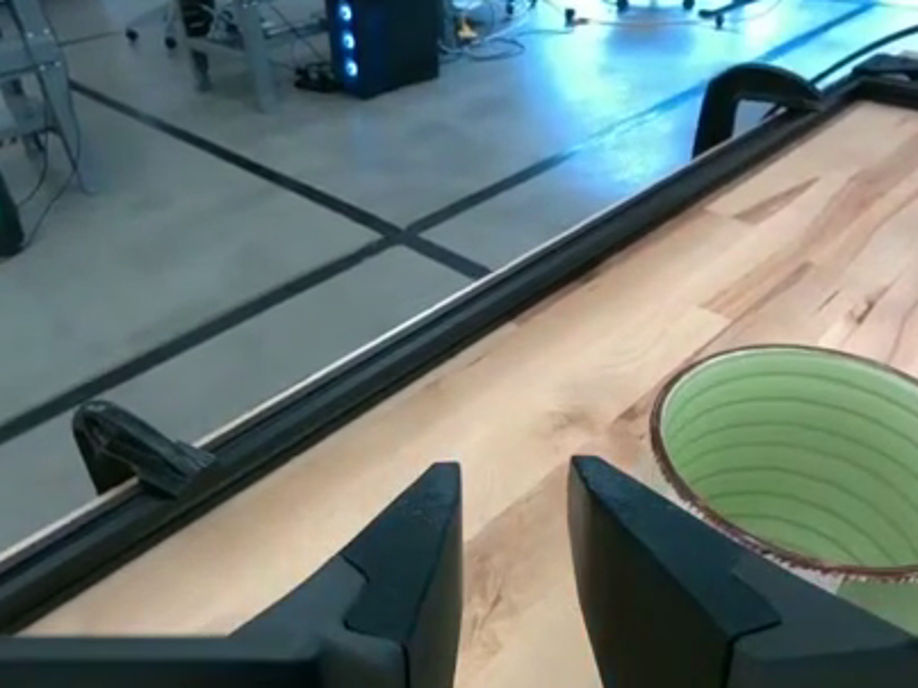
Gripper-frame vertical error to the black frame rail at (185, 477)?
Shift 9.8cm down.
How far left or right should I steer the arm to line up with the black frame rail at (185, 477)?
About 12.1cm to the left.
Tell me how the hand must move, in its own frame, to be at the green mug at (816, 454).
Move the gripper 10.8cm to the right, 5.2cm down and 11.3cm forward.
